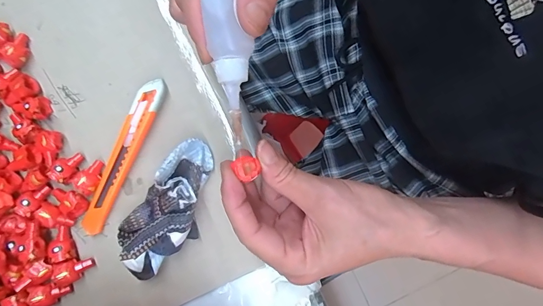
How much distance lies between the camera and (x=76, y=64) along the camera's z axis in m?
0.274

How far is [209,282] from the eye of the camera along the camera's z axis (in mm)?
258

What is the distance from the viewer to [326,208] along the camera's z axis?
0.665ft

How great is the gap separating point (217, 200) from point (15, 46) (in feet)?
0.623

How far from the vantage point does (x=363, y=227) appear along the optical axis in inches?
8.02

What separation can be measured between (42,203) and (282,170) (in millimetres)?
174

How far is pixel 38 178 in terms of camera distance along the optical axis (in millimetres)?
249

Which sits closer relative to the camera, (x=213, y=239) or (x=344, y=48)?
(x=213, y=239)

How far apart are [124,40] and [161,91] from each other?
5.7 cm

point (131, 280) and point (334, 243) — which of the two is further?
point (131, 280)

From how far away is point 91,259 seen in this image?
25.6 cm

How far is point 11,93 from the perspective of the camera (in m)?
0.261

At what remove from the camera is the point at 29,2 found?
277 mm

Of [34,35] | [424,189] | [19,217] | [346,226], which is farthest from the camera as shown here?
[424,189]

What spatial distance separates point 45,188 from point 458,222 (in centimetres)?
28.9

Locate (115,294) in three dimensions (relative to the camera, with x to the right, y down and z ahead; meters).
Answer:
(-0.112, 0.101, 0.252)

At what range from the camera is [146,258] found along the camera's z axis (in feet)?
0.800

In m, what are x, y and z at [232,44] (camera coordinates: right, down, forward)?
(-0.020, -0.054, 0.176)

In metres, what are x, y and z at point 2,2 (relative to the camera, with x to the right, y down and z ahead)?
(-0.211, -0.118, 0.277)

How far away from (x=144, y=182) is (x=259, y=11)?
0.160 m

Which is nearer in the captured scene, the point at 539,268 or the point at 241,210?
the point at 241,210

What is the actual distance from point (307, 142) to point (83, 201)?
0.524m

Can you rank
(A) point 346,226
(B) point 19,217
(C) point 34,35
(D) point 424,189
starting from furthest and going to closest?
(D) point 424,189
(C) point 34,35
(B) point 19,217
(A) point 346,226
